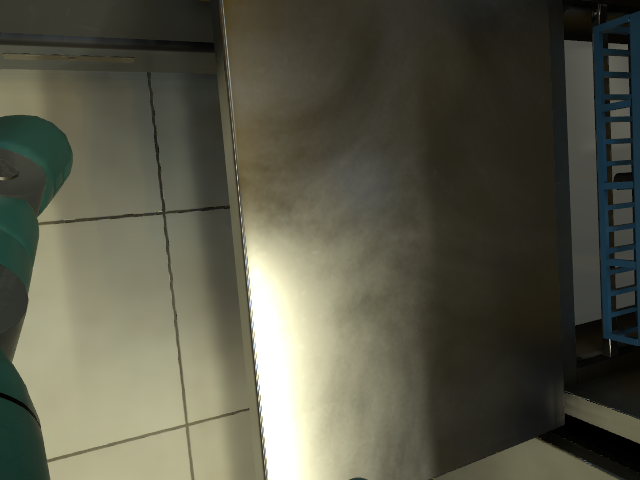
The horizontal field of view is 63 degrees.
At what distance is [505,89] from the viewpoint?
539 millimetres

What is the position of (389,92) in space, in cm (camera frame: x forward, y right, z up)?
(47.4, 6.3, 13.4)

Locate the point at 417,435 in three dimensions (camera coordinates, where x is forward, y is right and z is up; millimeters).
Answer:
(506, 95, -190)

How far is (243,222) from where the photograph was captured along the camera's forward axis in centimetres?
41.7

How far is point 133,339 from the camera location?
30.37 inches

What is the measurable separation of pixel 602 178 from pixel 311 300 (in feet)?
1.417

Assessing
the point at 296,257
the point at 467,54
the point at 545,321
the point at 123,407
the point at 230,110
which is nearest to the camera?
the point at 230,110

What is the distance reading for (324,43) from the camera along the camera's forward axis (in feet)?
1.450

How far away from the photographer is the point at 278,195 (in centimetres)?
42.9

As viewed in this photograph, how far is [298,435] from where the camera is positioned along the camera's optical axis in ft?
1.466

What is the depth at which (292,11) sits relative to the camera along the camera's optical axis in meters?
0.428

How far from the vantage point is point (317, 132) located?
443 mm

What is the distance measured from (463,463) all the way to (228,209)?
0.495m

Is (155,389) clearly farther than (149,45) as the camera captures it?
Yes

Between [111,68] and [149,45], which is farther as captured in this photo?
[111,68]

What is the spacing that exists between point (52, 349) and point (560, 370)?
2.166ft

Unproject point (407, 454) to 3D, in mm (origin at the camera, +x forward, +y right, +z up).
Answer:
(501, 84, -206)

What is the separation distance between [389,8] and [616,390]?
51.4cm

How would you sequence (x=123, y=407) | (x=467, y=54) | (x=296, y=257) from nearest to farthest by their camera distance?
(x=296, y=257), (x=467, y=54), (x=123, y=407)

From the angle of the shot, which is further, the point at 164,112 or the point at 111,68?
the point at 164,112

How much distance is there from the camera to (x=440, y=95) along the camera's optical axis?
0.501m

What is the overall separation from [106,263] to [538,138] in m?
0.592

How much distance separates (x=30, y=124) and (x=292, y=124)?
33.2 centimetres
